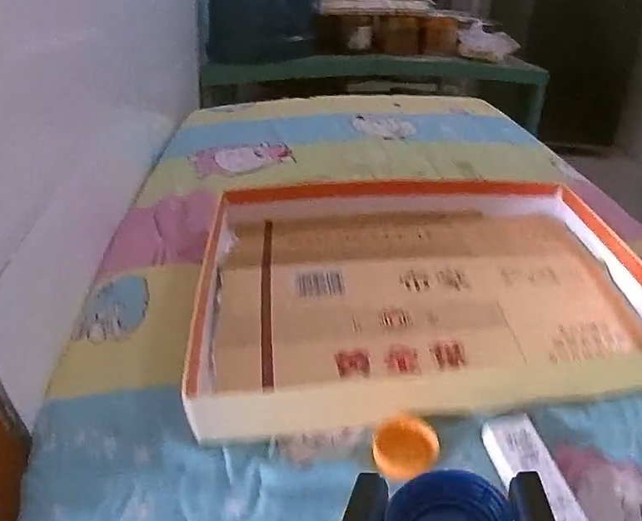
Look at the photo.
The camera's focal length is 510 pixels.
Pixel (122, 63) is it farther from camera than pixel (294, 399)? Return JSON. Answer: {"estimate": true}
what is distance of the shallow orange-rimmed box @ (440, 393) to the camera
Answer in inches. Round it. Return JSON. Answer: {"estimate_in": 9}
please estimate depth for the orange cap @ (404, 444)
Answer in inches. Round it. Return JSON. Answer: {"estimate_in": 9}
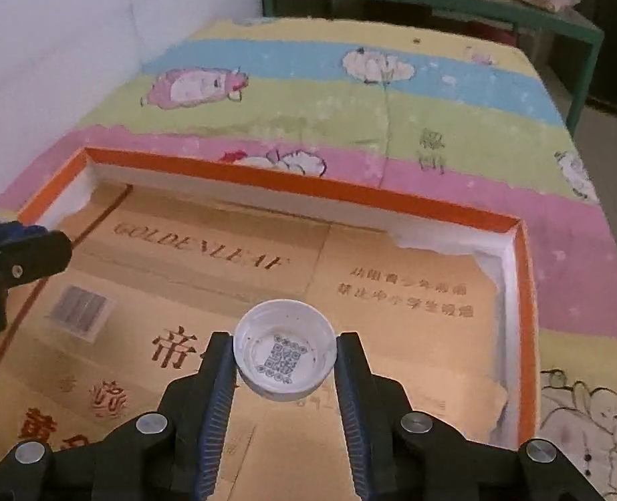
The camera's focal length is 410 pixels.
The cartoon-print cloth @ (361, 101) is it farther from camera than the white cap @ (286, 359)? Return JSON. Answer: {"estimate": true}
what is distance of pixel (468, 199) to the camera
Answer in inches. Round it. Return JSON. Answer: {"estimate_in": 11}
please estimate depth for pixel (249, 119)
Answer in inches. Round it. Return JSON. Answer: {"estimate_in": 14}
